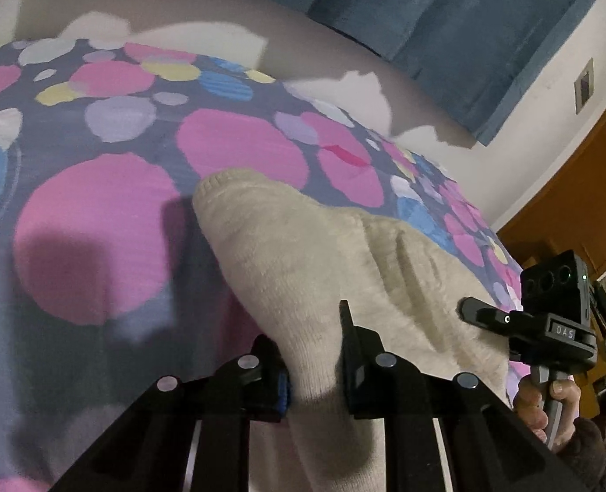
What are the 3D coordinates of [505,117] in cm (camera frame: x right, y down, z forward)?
(76.6, -49.1, 71.9)

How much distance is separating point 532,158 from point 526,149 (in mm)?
200

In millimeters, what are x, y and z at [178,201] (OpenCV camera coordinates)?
(-96, -34, 191)

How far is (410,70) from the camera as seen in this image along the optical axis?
0.50 meters

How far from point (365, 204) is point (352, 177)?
5.1 centimetres

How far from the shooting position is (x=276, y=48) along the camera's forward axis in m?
0.45

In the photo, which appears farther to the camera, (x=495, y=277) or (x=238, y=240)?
(x=495, y=277)

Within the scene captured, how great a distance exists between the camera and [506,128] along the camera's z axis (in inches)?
34.24

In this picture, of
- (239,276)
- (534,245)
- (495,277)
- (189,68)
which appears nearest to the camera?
(239,276)

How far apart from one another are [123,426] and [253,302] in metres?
0.07

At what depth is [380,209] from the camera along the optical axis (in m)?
0.35

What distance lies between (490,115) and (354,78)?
1.620 feet

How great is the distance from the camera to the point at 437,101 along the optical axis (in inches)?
22.09

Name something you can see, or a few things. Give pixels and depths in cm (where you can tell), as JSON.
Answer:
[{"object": "bed", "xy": [94, 233], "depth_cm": 13.8}, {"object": "wooden door", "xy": [598, 193]}, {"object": "beige knit", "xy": [313, 263]}]

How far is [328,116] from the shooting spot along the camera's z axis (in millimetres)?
483

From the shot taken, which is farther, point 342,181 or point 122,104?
point 342,181

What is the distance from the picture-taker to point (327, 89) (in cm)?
56.5

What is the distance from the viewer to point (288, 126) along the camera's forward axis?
0.36 m
